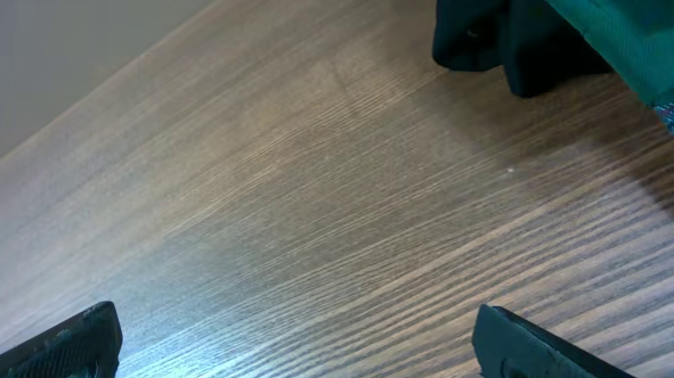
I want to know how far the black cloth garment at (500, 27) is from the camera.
Estimated at 221 mm.
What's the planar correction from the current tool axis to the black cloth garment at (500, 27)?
You'd move 116 mm right and 67 mm up.
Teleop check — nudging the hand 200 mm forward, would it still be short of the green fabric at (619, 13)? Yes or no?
no
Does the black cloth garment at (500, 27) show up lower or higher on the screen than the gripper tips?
In the image, the black cloth garment at (500, 27) appears higher than the gripper tips.
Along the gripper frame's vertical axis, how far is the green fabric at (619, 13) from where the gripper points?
It's 74 mm up.
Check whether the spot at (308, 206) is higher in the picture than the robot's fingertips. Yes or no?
Yes.
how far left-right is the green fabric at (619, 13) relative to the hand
Probably 120 mm right.
